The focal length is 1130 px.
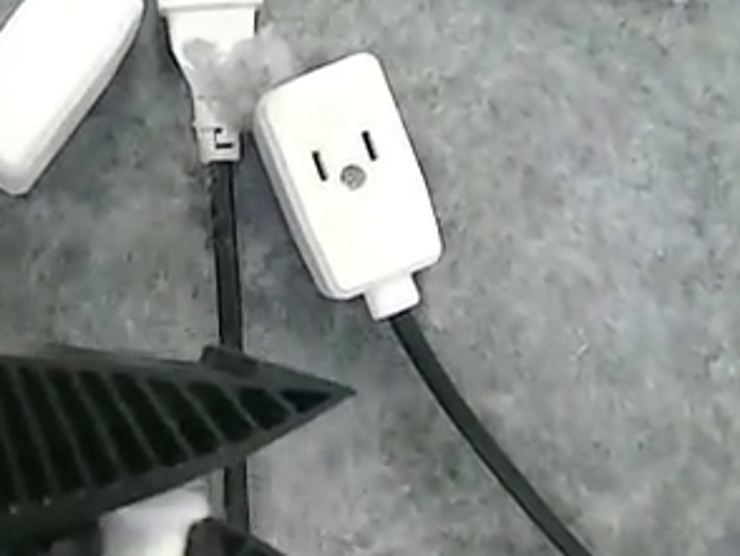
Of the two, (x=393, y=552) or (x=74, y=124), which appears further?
(x=393, y=552)

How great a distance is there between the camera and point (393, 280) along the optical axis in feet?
0.85

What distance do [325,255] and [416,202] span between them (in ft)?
0.08

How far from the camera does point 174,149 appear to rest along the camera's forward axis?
267mm

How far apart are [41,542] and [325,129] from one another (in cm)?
15.3

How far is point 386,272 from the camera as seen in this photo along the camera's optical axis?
0.848 feet

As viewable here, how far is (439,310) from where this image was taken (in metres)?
0.28

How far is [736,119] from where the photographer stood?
1.005ft

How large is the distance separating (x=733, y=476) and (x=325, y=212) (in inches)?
5.07

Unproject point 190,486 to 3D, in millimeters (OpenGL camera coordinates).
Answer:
(-22, -26, -137)

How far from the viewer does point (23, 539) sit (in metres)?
0.12

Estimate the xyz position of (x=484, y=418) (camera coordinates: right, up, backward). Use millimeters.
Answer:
(28, -35, -283)

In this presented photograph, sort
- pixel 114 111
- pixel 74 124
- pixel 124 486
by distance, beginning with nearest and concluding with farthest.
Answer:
pixel 124 486 → pixel 74 124 → pixel 114 111

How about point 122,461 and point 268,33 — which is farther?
point 268,33

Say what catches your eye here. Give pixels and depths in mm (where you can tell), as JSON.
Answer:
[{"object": "small loose plug", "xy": [212, 54], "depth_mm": 264}, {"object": "white block", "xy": [39, 84], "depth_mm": 232}, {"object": "black cable", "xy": [524, 484]}, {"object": "outlet socket", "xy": [348, 169], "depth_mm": 258}]

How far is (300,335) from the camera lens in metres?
0.27

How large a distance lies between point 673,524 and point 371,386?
0.281 ft

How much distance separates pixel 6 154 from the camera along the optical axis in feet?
0.75
